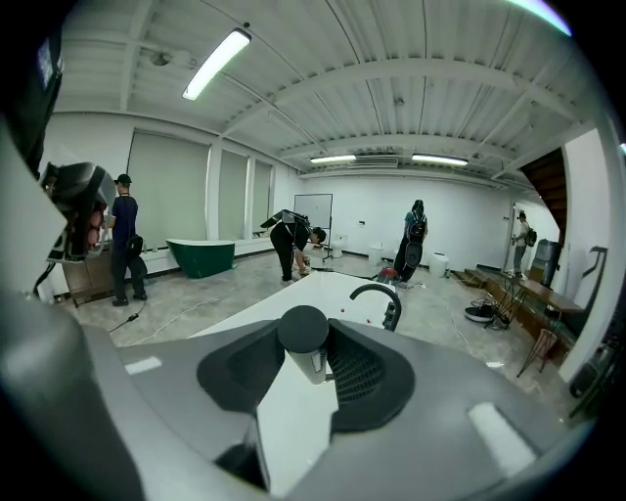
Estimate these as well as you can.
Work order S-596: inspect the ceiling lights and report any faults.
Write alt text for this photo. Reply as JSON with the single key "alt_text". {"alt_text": "Fisheye view past a gripper of a white-walled room where several people stand or bend over, with a green bathtub near the windows."}
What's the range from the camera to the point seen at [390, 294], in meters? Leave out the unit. 0.50
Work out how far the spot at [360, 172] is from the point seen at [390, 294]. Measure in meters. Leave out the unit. 4.38
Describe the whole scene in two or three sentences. A wide fisheye view looks past a grey and black gripper into a large room with white walls and a white beamed ceiling. Several people are spread around the room, one of them bending over, and a dark green bathtub sits by the covered windows on the left. A white surface lies in front of the gripper, and a wooden table stands on the right.
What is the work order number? S-596
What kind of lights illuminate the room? Long ceiling lights
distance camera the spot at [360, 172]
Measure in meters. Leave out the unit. 3.98
